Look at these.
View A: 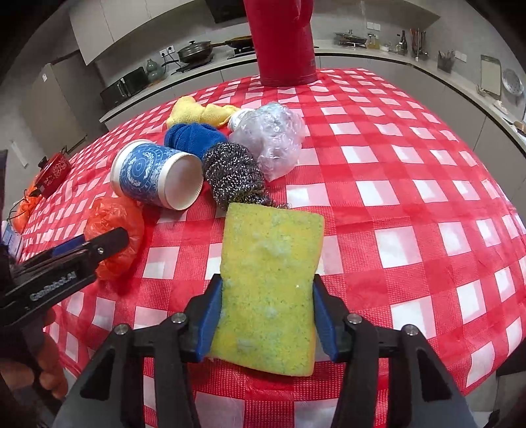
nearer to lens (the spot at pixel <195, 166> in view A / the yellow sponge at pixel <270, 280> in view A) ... yellow sponge at pixel <270, 280> in view A
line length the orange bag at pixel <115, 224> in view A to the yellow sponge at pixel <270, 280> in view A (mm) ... 138
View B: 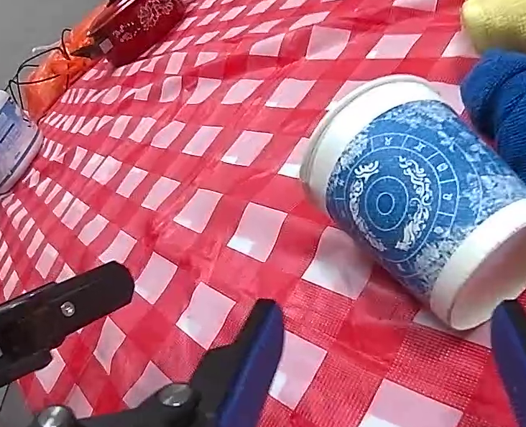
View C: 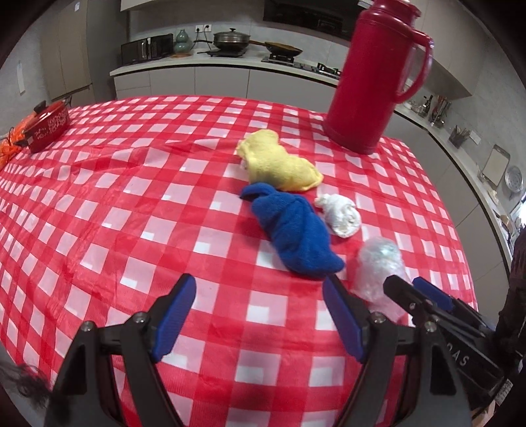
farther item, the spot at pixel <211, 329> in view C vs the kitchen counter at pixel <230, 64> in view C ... kitchen counter at pixel <230, 64> in view C
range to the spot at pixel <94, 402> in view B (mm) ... 250
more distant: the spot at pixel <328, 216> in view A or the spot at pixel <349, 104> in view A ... spot at pixel <349, 104> in view A
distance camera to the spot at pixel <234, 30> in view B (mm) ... 498
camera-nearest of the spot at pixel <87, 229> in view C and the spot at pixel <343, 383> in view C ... spot at pixel <343, 383> in view C
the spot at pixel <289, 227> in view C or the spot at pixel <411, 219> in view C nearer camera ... spot at pixel <289, 227> in view C
